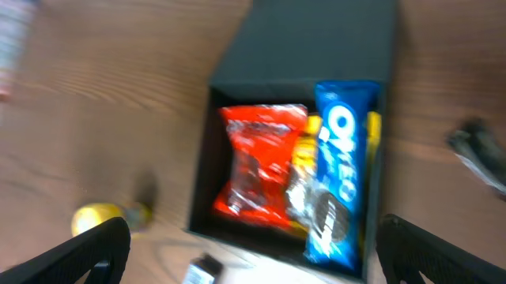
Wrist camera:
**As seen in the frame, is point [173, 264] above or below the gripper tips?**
below

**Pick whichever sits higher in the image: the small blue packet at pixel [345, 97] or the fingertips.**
the small blue packet at pixel [345, 97]

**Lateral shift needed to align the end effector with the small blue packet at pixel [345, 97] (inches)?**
3 in right

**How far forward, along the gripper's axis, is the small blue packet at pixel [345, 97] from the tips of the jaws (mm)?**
159 mm

